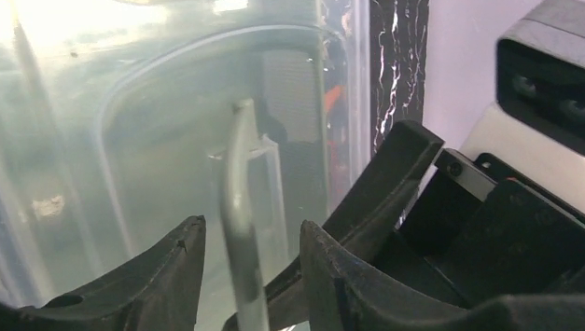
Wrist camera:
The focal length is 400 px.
Depth of the spot at x=447, y=177 from the viewer? No need to be exact.
18cm
Length of the straight line joining the spot at x=528, y=188 and the spot at x=394, y=256? No need to be exact.
6cm
Need depth of the spot at x=563, y=199 from the camera. No need to be exact.
15cm
For the spot at x=394, y=256 and the spot at x=389, y=106, whose distance to the camera is larger?
the spot at x=389, y=106
Range to the spot at x=528, y=188? No need to be exact.
15cm
